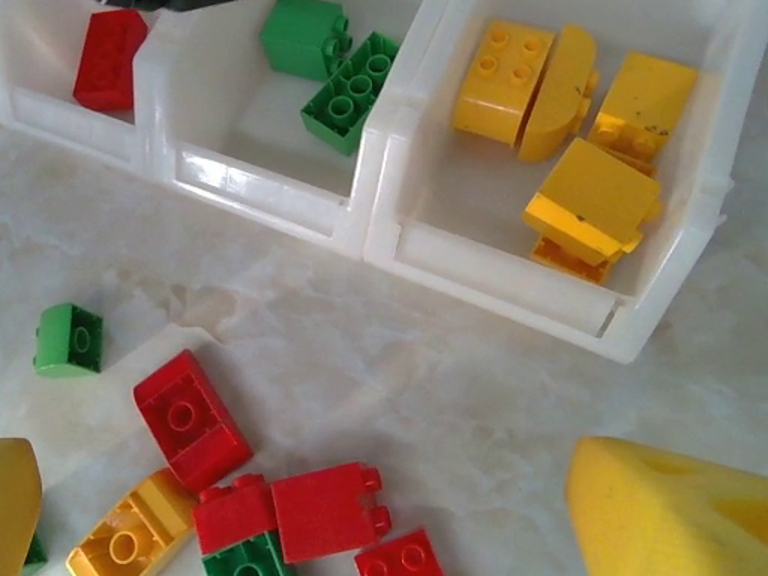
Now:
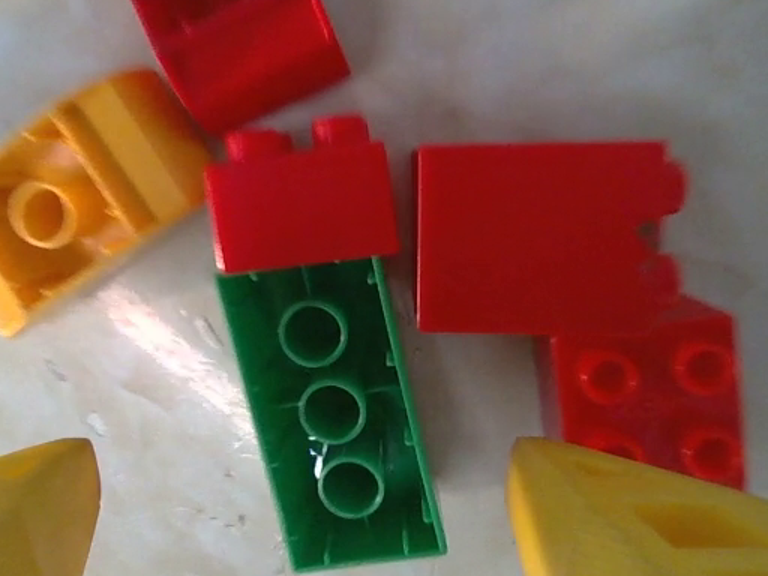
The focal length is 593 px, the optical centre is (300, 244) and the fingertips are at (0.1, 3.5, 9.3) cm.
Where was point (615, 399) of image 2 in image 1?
out of view
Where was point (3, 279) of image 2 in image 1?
out of view
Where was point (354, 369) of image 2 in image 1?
out of view
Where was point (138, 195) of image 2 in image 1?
[165, 528]
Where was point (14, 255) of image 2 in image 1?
[109, 572]
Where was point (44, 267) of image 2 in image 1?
[123, 575]
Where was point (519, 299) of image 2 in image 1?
[321, 538]
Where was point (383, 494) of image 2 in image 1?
out of view
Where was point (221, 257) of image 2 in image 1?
[201, 548]
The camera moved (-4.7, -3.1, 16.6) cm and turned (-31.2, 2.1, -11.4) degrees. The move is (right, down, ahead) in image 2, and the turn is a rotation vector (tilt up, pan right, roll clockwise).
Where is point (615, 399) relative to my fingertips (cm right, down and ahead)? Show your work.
In image 1: out of view, so can't triangulate
Estimated depth ≈ 10.6 cm
Right of the camera = (x - centre x) · depth / focal length = (615 - 300) · 10.6 / 593 = 5.6 cm
Down from the camera = (y - centre y) · depth / focal length = (399 - 244) · 10.6 / 593 = 2.8 cm
From the fingertips = (right, down, depth) - fingertips = (5.6, 2.8, 10.6) - (0.1, 3.5, 9.3) = (5.5, -0.7, 1.3) cm
Would the fingertips close on that exact spot? no
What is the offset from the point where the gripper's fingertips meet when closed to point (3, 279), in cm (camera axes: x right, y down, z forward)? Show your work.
In image 1: out of view, so can't triangulate
Estimated depth ≈ 12.0 cm
Right of the camera = (x - centre x) · depth / focal length = (3 - 300) · 12.0 / 593 = -6.0 cm
Down from the camera = (y - centre y) · depth / focal length = (279 - 244) · 12.0 / 593 = 0.7 cm
From the fingertips = (right, down, depth) - fingertips = (-6.0, 0.7, 12.0) - (0.1, 3.5, 9.3) = (-6.1, -2.8, 2.7) cm
Would the fingertips close on that exact spot? no
